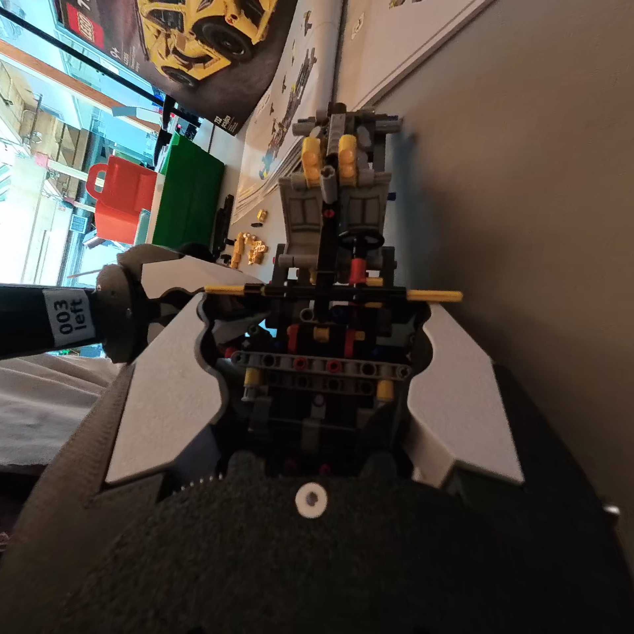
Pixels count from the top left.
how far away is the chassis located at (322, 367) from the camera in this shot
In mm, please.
approx. 115 mm

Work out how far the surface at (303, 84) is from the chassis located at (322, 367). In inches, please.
approx. 12.3 in

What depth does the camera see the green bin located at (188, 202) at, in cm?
approx. 53.1 cm

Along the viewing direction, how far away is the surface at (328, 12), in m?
approx. 0.257 m

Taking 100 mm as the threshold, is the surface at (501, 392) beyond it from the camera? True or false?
false

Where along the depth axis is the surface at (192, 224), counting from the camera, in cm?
approx. 53.9 cm

